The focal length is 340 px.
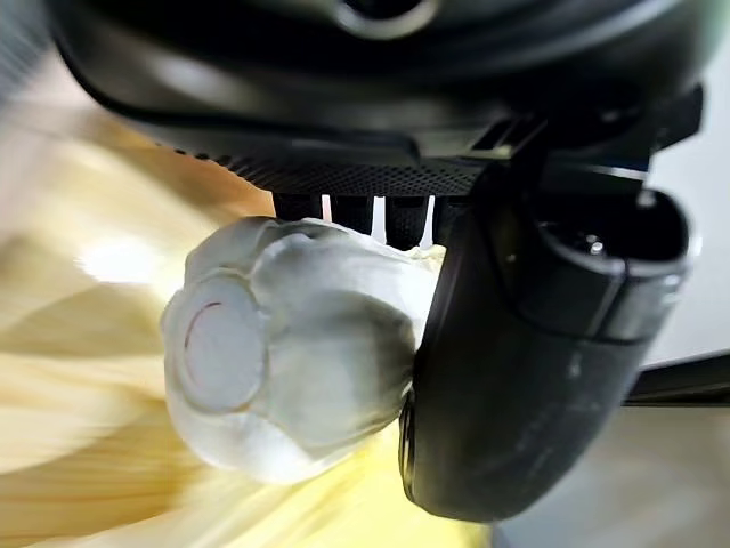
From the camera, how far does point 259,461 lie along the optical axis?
0.276 ft

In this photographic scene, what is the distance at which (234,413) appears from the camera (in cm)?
8.3

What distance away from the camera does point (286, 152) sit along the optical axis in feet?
0.207

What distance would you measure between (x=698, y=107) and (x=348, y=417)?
0.280 feet

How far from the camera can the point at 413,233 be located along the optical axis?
0.132 meters

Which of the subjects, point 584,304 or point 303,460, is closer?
point 584,304

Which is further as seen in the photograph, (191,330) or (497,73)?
(191,330)

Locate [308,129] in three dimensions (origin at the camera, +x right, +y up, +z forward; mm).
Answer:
(-12, 25, 55)

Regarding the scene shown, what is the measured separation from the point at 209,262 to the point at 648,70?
94 millimetres

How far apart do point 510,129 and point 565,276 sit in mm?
25

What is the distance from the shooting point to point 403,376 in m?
0.085

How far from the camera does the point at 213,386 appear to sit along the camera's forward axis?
0.084 metres

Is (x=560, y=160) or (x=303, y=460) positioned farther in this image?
(x=303, y=460)

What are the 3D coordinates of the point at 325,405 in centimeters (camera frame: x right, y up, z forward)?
(-1.3, -2.8, 8.2)

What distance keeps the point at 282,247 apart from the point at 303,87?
43 millimetres

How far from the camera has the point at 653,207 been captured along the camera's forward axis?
0.048 m

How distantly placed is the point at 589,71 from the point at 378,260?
0.196 ft

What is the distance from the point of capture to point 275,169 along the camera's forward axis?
0.073 metres

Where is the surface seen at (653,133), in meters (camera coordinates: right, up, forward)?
(0.037, 0.021, 0.047)

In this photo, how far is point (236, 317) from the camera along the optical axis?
83 millimetres

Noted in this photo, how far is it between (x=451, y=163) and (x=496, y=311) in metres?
0.030
